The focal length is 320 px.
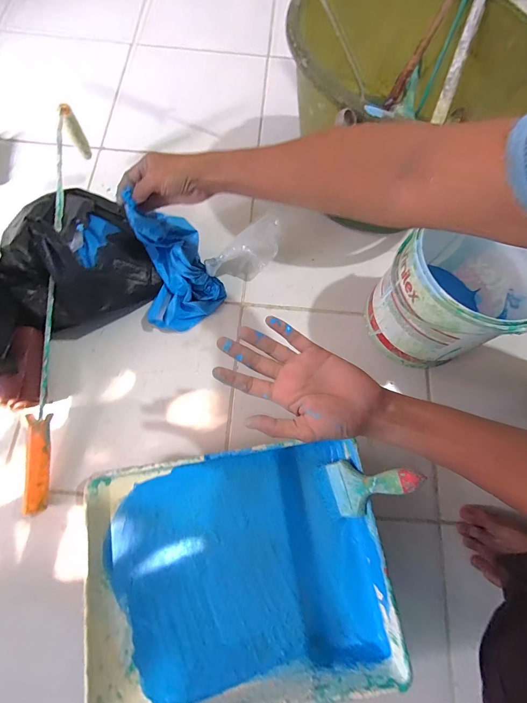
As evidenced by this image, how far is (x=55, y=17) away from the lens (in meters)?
0.868

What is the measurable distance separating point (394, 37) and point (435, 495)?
736 mm

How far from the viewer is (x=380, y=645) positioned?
15.66 inches

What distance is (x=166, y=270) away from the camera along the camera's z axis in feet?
1.704

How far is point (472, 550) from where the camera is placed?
0.452 m

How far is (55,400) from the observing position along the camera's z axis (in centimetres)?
50.1

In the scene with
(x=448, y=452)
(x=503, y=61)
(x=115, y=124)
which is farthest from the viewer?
(x=115, y=124)

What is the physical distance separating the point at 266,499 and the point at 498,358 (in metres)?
0.449

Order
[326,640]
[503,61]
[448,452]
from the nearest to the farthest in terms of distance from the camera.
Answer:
[448,452] → [326,640] → [503,61]

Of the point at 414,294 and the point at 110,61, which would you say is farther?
the point at 110,61

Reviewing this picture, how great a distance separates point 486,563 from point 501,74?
2.330ft

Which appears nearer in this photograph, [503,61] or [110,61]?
[503,61]

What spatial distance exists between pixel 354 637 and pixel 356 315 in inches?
17.98

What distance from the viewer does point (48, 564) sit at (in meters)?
0.443

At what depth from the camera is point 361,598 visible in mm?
422

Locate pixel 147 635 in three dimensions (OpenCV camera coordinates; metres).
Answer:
(-0.140, 0.343, 0.383)

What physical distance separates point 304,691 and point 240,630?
91 millimetres

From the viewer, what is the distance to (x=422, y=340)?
1.460 ft

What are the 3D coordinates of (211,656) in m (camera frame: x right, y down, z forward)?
(-0.063, 0.367, 0.382)

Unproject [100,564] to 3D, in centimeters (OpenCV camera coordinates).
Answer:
(-20.3, 26.5, 39.5)

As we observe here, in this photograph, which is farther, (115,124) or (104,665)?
(115,124)

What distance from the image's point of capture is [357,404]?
29.3 cm

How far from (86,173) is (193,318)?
38.8 cm
